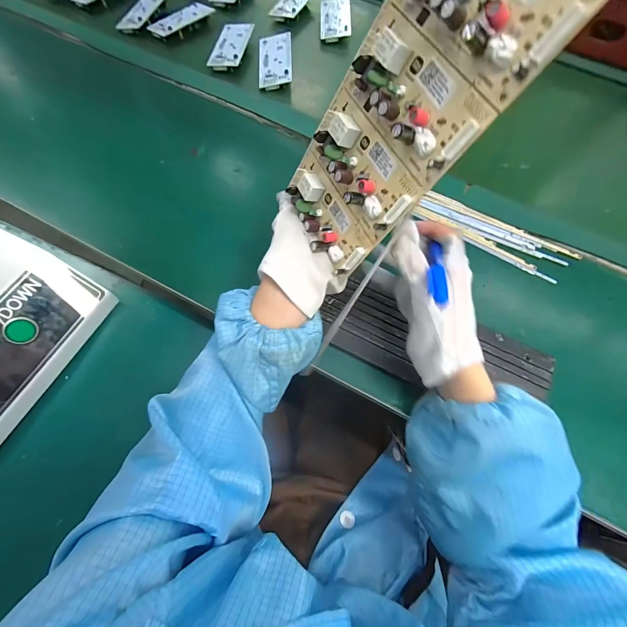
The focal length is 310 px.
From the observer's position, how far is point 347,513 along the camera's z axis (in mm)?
411

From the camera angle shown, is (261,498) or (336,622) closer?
(336,622)

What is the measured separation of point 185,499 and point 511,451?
24.7cm

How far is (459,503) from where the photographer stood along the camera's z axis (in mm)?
265

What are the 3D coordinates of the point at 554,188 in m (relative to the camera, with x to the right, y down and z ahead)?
(0.442, -0.230, 0.578)

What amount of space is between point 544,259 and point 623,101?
1.269 feet

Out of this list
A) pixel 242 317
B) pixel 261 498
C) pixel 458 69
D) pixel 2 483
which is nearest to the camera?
pixel 458 69

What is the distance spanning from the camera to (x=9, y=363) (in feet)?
1.089

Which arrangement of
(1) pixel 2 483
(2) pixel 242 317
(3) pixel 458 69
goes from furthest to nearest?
1. (1) pixel 2 483
2. (2) pixel 242 317
3. (3) pixel 458 69

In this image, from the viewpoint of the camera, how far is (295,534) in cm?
40.1

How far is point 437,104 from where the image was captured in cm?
20.0

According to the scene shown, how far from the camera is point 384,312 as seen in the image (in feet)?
1.185

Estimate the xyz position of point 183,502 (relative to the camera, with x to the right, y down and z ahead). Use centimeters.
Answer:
(-9.6, 13.9, 23.1)

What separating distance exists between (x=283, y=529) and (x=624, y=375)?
0.455 metres

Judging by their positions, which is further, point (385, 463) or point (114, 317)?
point (385, 463)

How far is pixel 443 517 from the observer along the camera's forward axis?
0.284 metres

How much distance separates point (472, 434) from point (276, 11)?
758 millimetres

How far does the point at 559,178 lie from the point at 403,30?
0.535 m

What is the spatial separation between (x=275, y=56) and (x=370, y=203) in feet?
1.480

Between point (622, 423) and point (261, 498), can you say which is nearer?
point (261, 498)

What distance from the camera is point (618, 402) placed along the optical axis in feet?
1.210

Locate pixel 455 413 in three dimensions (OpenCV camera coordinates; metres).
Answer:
(0.118, 0.083, 0.260)

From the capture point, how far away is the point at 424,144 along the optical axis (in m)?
0.208
